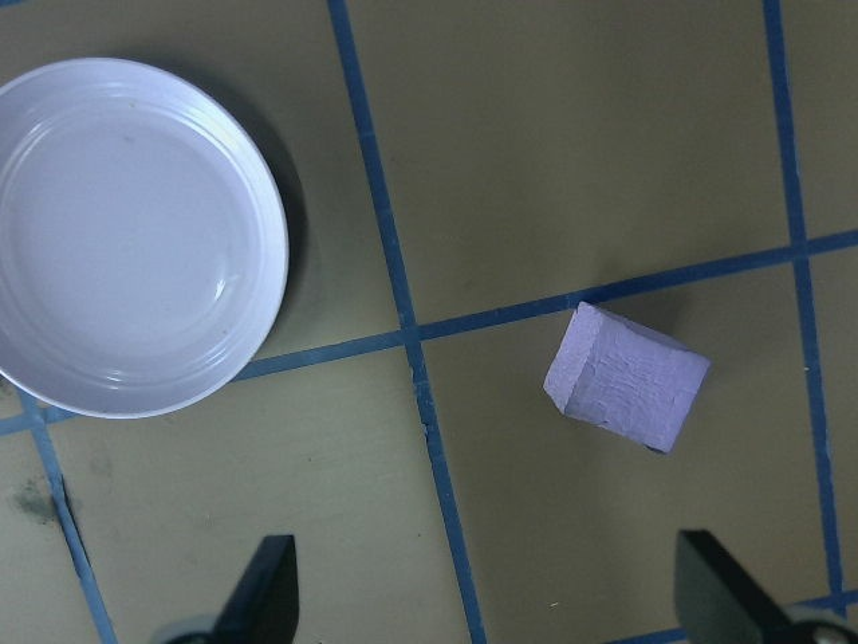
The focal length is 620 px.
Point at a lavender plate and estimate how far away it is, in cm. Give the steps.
Position in the image: (134, 235)
Edges: (144, 65), (144, 416)
Apparent size = 416 - 65 = 351 px
Real size ≈ 19.3 cm
Distance from the camera = focal length * real size / apparent size = 620 * 19.3 / 351 = 34.1 cm
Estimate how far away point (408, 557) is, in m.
0.40
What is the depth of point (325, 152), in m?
0.36
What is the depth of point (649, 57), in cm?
35.1
